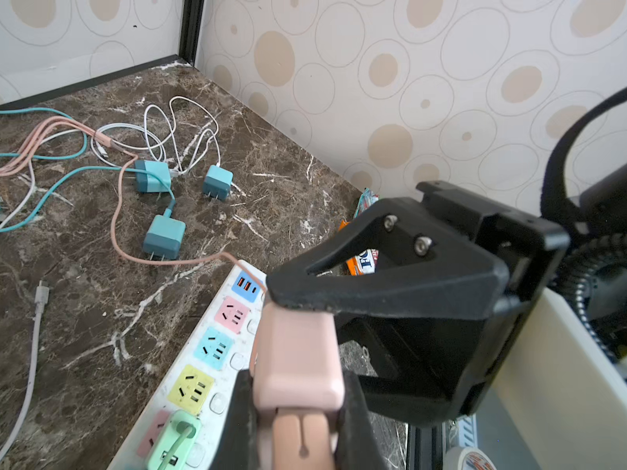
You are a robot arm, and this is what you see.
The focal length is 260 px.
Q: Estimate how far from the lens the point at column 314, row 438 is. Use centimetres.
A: About 6.5 cm.
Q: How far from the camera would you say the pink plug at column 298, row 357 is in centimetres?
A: About 7.9 cm.
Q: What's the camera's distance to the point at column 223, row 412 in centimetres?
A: About 26.0 cm.
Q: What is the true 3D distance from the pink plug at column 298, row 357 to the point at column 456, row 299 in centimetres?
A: About 5.8 cm.
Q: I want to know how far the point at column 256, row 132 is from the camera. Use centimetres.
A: About 58.6 cm.
